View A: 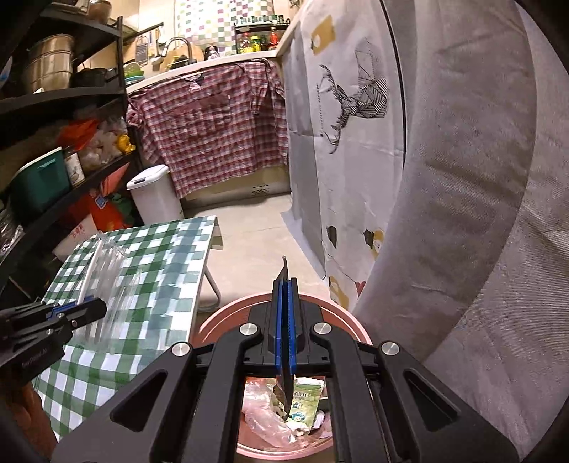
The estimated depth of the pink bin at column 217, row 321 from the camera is 0.304 m.
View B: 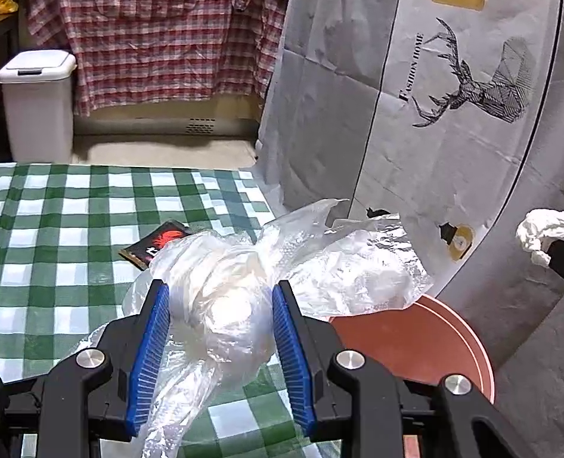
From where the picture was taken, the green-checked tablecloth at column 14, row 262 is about 0.308 m away.
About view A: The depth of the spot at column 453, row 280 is 0.156 m.
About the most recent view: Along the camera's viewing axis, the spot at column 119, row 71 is 0.948 m out.
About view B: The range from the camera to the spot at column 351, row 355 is 0.084 m.
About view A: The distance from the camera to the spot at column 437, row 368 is 0.179 m.
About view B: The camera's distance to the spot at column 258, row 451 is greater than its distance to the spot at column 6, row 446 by 0.197 m.
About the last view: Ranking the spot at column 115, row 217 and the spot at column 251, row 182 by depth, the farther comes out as the spot at column 251, row 182.
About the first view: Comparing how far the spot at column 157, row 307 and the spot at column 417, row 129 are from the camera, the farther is the spot at column 157, row 307.
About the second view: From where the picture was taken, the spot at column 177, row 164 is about 1.142 m away.
